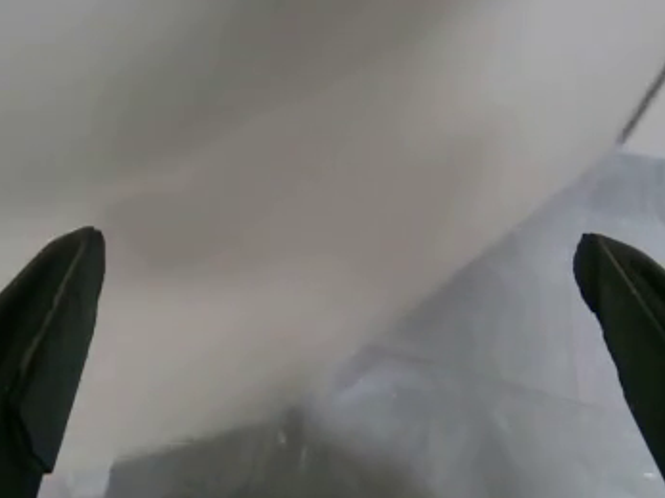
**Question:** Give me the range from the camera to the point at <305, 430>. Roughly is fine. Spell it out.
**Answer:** six hundred ninety-one millimetres

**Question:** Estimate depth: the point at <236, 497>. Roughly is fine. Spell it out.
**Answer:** six hundred ninety-six millimetres

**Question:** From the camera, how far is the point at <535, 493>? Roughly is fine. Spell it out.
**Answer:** six hundred twenty-three millimetres

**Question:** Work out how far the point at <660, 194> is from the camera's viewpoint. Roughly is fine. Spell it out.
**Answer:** six hundred forty-one millimetres

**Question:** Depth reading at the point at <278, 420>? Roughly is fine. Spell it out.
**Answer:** seven hundred four millimetres

